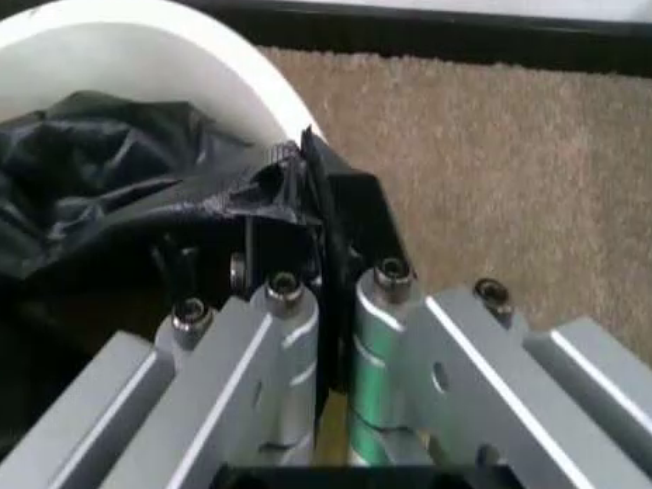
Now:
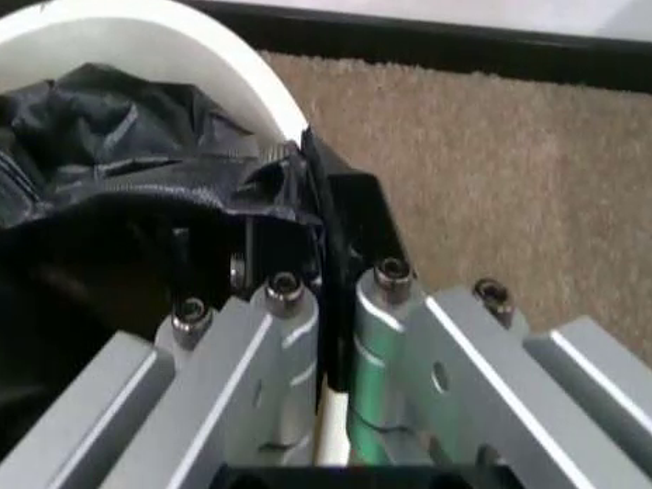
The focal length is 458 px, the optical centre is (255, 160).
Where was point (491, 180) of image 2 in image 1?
[516, 178]
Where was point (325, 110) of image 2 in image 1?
[338, 108]
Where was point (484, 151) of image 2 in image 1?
[508, 147]
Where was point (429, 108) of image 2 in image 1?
[448, 103]
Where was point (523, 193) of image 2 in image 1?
[551, 191]
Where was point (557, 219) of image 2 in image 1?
[589, 219]
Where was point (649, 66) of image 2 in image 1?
out of view
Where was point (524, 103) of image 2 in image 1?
[551, 94]
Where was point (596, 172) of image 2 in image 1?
[631, 166]
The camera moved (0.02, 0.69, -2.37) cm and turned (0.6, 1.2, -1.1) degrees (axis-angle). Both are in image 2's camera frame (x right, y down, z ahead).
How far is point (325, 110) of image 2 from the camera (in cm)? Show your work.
In image 1: (338, 108)
Lens distortion: small, but non-square pixels can throw off triangulation
Depth ≈ 52.5 cm
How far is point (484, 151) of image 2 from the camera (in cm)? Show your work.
In image 1: (508, 147)
Lens distortion: small
Without the rotation = (508, 147) rotated by (-0.6, -1.2, 1.1) degrees = (496, 157)
Parallax in x = 496 − 484 = 12 px
Pixels from centre = 496 − 255 = 241 px
Depth = (focal length × move right − pixels from centre × move ahead) ÷ parallax = (458 × 0.02 − 241 × (-2.37)) ÷ 12 = (9.16 − (-571.17)) ÷ 12 = 580.33 ÷ 12 = 48.4 cm
